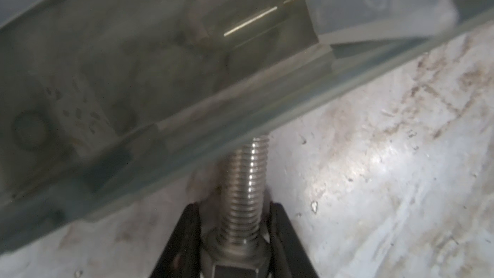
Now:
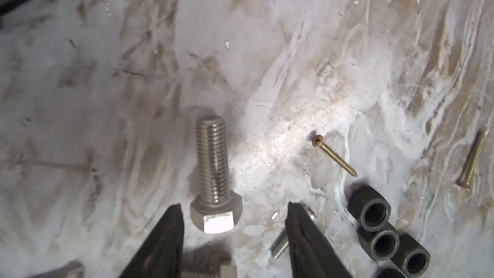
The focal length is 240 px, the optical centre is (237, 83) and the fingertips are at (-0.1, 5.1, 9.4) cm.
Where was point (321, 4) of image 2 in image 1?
[446, 162]
